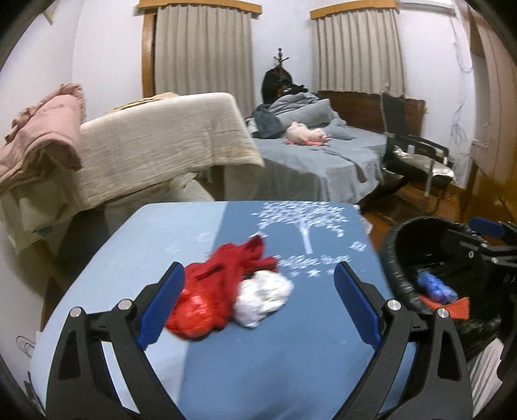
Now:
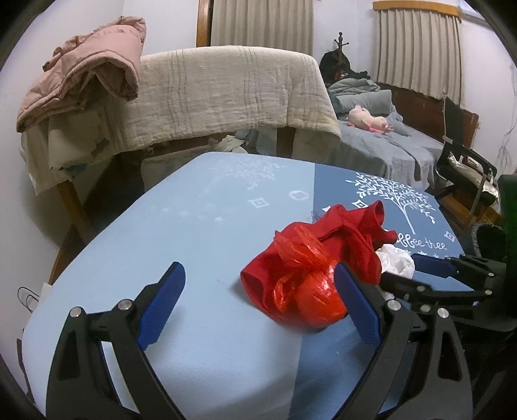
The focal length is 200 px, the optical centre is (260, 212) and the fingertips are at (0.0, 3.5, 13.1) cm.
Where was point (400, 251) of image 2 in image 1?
[274, 276]
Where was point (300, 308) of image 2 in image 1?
[179, 325]
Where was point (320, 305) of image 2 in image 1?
[186, 322]
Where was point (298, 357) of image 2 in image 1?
[185, 358]
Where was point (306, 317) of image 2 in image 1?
[183, 331]
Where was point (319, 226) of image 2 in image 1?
[206, 264]
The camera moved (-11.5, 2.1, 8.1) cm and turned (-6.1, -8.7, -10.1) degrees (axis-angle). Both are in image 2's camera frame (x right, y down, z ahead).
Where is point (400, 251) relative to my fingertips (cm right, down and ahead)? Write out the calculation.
Match in image 1: (274, 276)
Lens distortion: too large to triangulate
Depth by eye: about 16.7 cm
Right of the camera: about 14.6 cm
Down from the camera: about 4.1 cm
From the fingertips = (right, down, depth) - fingertips = (14.6, 4.1, 16.7) - (0.0, 3.5, 13.1) = (14.6, 0.6, 3.6) cm
Between the fingers? no
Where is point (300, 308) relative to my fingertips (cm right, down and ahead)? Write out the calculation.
Match in image 1: (179, 325)
Lens distortion: too large to triangulate
Depth by eye: about 13.7 cm
Right of the camera: about 3.0 cm
Down from the camera: about 7.3 cm
From the fingertips = (right, down, depth) - fingertips = (3.0, 7.3, 13.7) - (0.0, 3.5, 13.1) = (3.0, 3.8, 0.6) cm
Between the fingers? no
